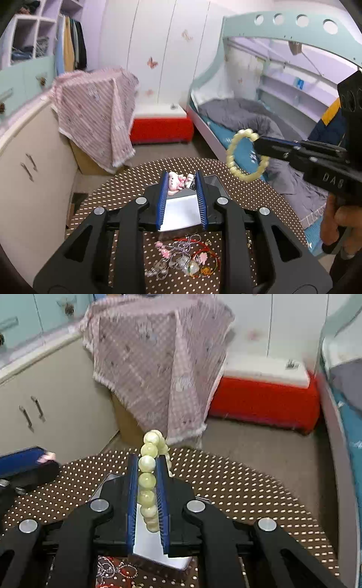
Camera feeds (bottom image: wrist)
Operator: Seen from the camera, which is farther off, the point at <138, 330> or the point at <132, 519>?
[A] the point at <132, 519>
[B] the point at <138, 330>
Robot: B
Operator: What's the distance to the point at <71, 441> from the camera position?
[A] 41.1in
[B] 167.8in
[C] 83.1in
Robot: A
Operator: Work out how far the point at <133, 372> is from the camera's viewpoint.
[A] 41.0in
[B] 24.0in
Robot: A
Operator: Let me check the distance from the point at <158, 353> to the point at <133, 372>.
[A] 7.1in
[B] 34.2in
[C] 15.6in
Robot: A
Operator: whether the point at <305, 476> is farther from the viewer than the point at <158, 353>
[A] Yes
[B] No
Robot: A
Operator: How far back from the lens is the point at <211, 478>?
[A] 20.7in
[B] 29.1in
[C] 14.7in
Robot: C
Operator: How much is the distance from the point at <71, 441> to the point at <138, 330>?
[A] 24.3in
[B] 16.0in
Robot: A
Operator: Estimate the true distance between the point at <132, 519> and the point at <211, 478>.
[A] 12.0in
[B] 5.0in
[C] 18.5in
[D] 7.7in
Robot: A
